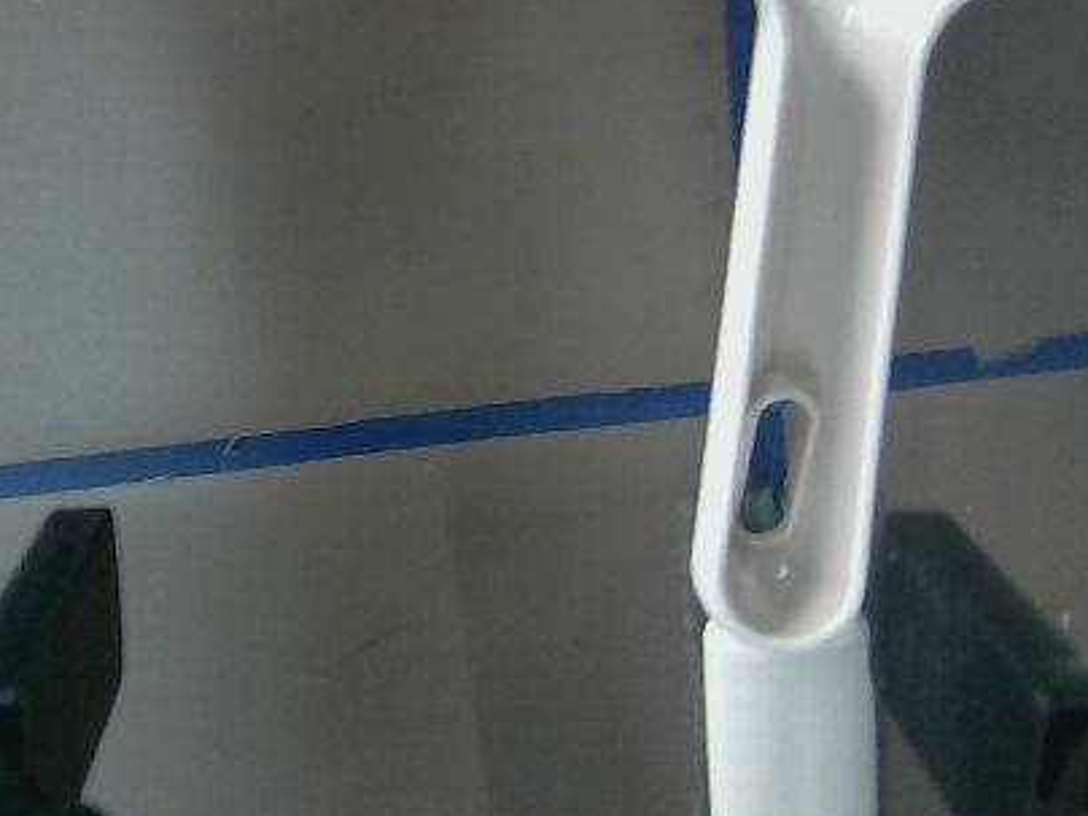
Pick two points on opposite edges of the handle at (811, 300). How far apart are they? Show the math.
Physical size ≈ 3.1 cm
Edges: (726, 291), (892, 309)
Size in the image = sqrt((892 - 726)^2 + (309 - 291)^2) = 167 px
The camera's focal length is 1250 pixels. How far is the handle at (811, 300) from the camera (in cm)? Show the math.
Depth = focal length * physical size / size in the image = 1250 * 3.1 / 167 = 23.2 cm
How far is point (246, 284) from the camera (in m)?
0.30
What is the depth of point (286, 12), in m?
0.29
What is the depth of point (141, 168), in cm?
29.5
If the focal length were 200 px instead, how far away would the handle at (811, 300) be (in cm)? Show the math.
Depth = focal length * physical size / size in the image = 200 * 3.1 / 167 = 3.7 cm
